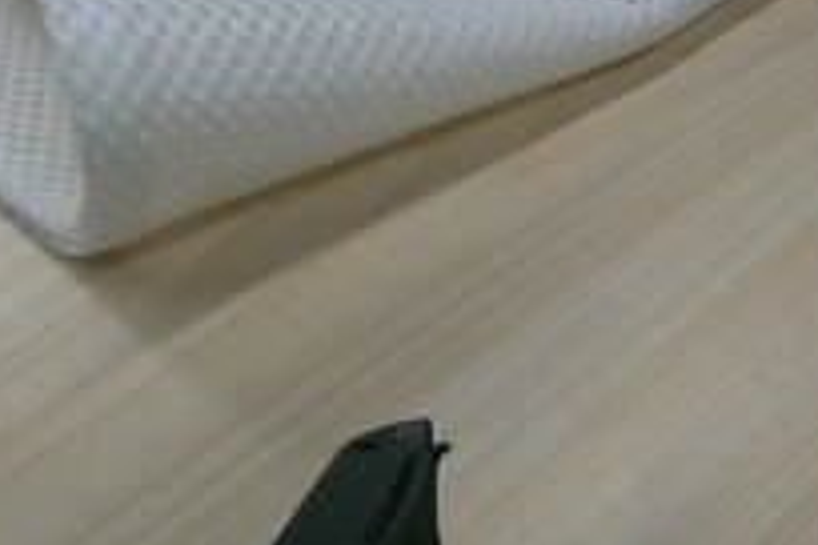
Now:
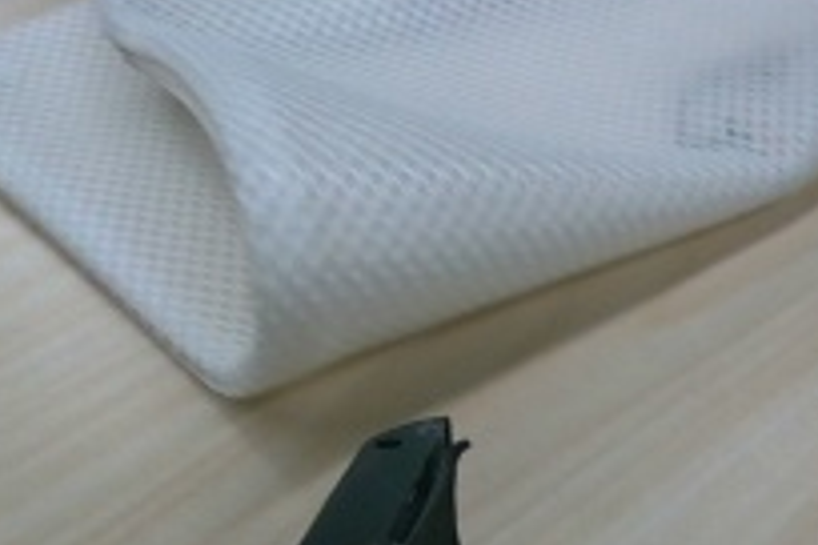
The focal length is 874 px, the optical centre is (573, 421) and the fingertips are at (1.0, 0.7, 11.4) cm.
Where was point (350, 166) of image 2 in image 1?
out of view
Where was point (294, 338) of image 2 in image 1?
[128, 183]
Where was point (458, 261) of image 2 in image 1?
[299, 103]
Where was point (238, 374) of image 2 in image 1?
[77, 228]
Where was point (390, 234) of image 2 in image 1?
[222, 71]
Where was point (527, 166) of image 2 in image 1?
[369, 3]
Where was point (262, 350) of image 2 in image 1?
[93, 195]
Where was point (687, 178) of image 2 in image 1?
[548, 21]
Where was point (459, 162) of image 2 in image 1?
out of view
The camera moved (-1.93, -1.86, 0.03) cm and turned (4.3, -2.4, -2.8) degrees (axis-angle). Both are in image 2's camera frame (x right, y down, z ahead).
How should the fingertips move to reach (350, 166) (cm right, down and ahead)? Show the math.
In image 1: out of view, so can't triangulate
Depth ~ 16.1 cm
Right of the camera = (x - centre x) * depth / focal length = (350 - 573) * 16.1 / 874 = -4.1 cm
Down from the camera = (y - centre y) * depth / focal length = (166 - 421) * 16.1 / 874 = -4.7 cm
From the fingertips = (right, down, depth) - fingertips = (-4.1, -4.7, 16.1) - (1.0, 0.7, 11.4) = (-5.1, -5.4, 4.7) cm
Is that point where the fingertips would close? no
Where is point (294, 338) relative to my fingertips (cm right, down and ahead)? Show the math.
In image 1: (128, 183)
Lens distortion: small
With the camera's turn undone = (128, 183) rotated by (-4.3, 2.4, 2.8) degrees = (191, 236)
Disparity in x = 191 - 294 = -103 px
Pixels from centre = 191 - 573 = -382 px
Depth = (focal length * move right - pixels from centre * move ahead) / disparity = (874 * (-1.93) - (-382) * 0.03) / (-103) = (-1686.82 - (-11.46)) / (-103) = -1675.36 / (-103) = 16.3 cm
Right of the camera = (x - centre x) * depth / focal length = (294 - 573) * 16.3 / 874 = -5.2 cm
Down from the camera = (y - centre y) * depth / focal length = (338 - 421) * 16.3 / 874 = -1.5 cm
From the fingertips = (right, down, depth) - fingertips = (-5.2, -1.5, 16.3) - (1.0, 0.7, 11.4) = (-6.2, -2.2, 4.9) cm
Is that point where the fingertips would close? no
